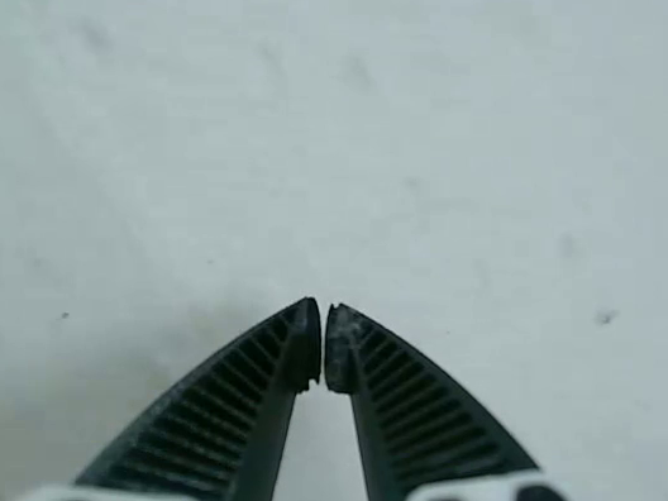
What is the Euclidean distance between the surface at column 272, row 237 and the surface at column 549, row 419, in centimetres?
That's roughly 9.9 cm.

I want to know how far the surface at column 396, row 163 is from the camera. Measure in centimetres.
I'd say 16.3 cm.

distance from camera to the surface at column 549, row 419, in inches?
Its depth is about 6.8 in.

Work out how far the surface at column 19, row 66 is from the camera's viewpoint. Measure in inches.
The camera is 5.7 in from the surface at column 19, row 66.

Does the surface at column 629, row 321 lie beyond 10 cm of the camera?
Yes.

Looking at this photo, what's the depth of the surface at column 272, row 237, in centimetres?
Roughly 15.3 cm from the viewpoint.

